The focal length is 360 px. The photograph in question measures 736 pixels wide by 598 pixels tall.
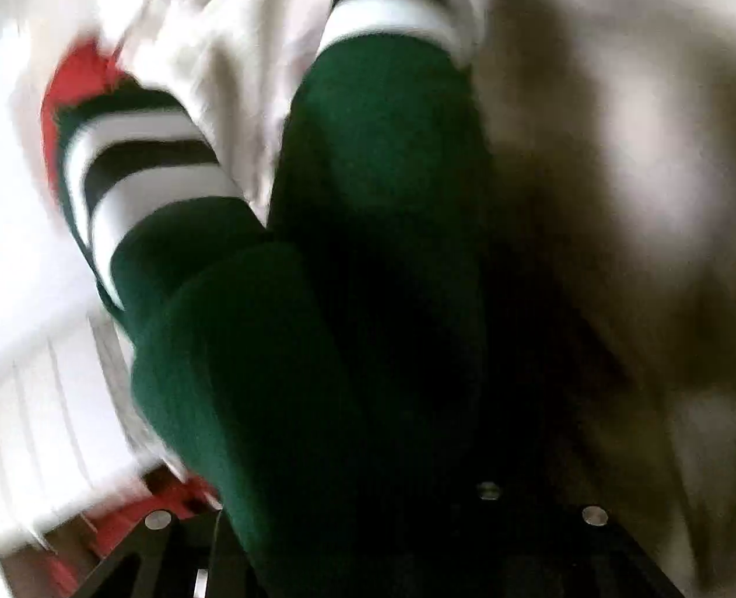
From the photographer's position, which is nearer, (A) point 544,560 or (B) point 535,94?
(A) point 544,560

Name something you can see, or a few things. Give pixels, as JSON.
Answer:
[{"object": "green garment", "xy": [330, 314]}]

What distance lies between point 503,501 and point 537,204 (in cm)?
10.0

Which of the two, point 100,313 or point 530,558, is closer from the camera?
point 530,558

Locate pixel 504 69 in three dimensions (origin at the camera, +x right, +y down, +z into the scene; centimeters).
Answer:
(5.0, -8.8, 10.9)

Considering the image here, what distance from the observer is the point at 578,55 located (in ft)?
0.270

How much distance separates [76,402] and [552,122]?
6.306 ft

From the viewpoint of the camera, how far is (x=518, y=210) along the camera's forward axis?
126mm

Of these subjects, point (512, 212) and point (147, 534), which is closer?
point (147, 534)

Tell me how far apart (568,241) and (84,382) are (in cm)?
191.5

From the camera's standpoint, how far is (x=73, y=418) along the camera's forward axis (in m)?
1.231

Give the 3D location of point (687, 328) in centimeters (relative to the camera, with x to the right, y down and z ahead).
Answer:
(10.1, 0.7, 8.1)

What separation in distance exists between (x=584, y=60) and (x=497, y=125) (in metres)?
0.046

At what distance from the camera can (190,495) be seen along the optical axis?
1.422m

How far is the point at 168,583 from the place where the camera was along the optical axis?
0.043 metres

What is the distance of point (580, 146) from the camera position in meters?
0.097

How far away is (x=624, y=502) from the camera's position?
0.108 metres

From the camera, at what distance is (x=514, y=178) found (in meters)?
0.124
